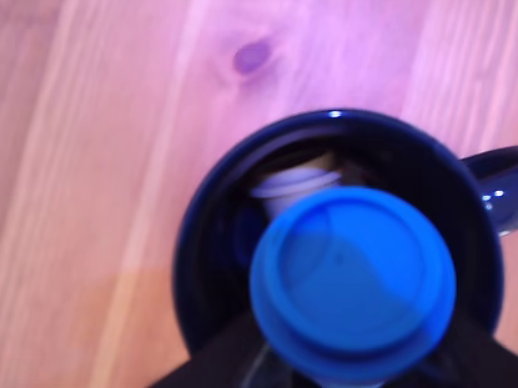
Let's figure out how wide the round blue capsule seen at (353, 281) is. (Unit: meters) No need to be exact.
Best guess: 0.04 m.
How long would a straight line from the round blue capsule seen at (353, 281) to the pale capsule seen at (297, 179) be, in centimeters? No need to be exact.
Looks like 9 cm.
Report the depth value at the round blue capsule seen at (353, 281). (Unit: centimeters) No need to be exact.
About 10 cm from the camera.
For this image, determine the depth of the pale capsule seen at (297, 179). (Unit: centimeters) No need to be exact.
The camera is 19 cm from the pale capsule seen at (297, 179).
